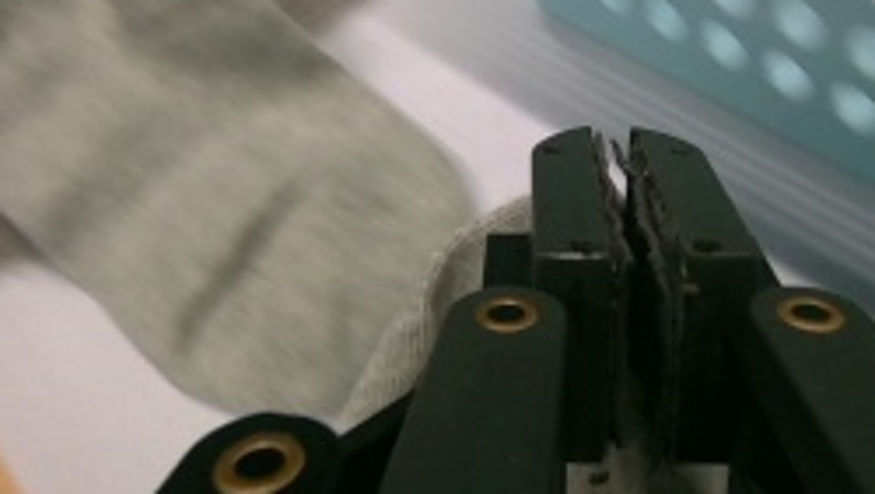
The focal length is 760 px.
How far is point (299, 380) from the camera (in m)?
0.13
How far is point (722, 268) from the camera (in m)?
0.07
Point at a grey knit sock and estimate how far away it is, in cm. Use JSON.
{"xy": [218, 183], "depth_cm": 17.1}
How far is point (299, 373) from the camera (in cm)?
13.1
